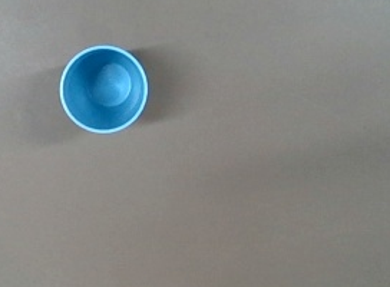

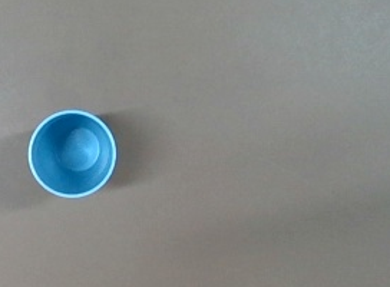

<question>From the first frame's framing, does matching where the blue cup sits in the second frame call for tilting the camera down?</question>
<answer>no</answer>
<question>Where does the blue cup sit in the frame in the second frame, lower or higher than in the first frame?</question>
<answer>lower</answer>
